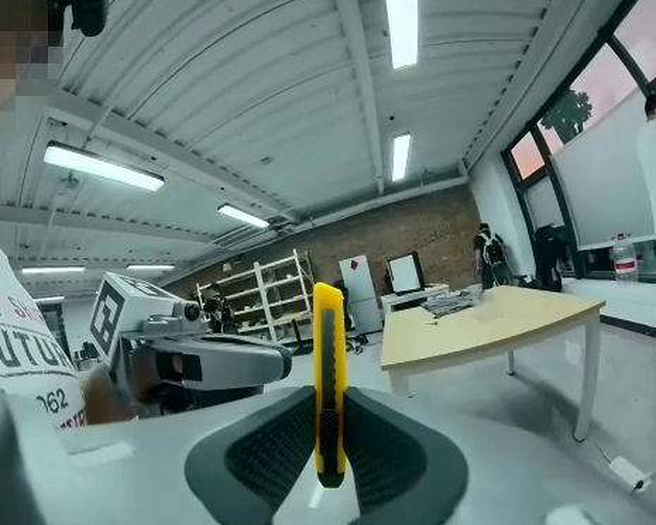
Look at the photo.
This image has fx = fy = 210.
deeper of point (346,113) and point (302,88):
Point (346,113).
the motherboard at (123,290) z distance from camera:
No motherboard in this image.
point (460,131) ↔ point (199,202) distance:
14.5ft.
